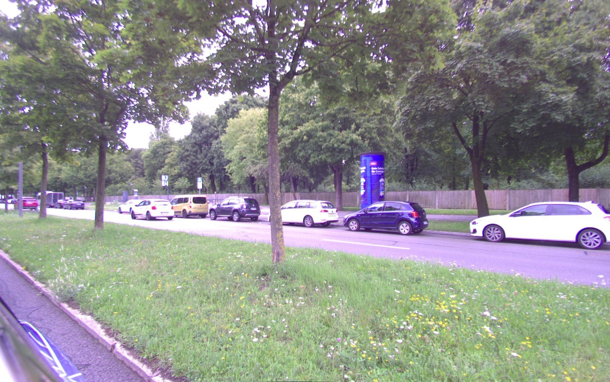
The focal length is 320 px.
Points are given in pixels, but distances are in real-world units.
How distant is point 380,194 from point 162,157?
2811 inches

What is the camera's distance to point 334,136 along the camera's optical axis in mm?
21975

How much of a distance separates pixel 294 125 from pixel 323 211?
9.13 meters

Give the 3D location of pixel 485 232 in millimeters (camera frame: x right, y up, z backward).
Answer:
(6857, -1515, -11750)

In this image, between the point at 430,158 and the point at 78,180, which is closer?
the point at 430,158

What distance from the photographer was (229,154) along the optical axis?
45.5 m

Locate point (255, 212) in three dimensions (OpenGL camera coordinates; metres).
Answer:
(-3.00, -1.45, -21.39)

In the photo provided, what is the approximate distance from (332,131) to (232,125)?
73.6 ft

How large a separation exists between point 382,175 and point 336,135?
17.3 ft

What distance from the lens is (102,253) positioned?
705 cm

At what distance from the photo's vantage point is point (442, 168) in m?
45.4

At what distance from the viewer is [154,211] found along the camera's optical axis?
66.9 ft

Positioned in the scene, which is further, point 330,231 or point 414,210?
point 330,231

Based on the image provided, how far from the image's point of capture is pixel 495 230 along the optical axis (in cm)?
1160

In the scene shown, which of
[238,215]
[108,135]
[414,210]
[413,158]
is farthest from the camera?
[413,158]

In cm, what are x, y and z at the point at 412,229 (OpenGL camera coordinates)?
(469, -161, -1326)

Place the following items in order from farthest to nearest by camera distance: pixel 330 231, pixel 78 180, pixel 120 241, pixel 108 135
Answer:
pixel 78 180 > pixel 330 231 > pixel 108 135 > pixel 120 241

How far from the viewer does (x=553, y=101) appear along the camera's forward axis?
1039cm

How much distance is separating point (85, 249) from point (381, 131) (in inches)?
808

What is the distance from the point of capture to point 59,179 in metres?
68.3

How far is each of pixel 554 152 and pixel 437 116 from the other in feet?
37.7

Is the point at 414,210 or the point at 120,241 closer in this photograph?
the point at 120,241

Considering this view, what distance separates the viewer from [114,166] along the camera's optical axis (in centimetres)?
6063
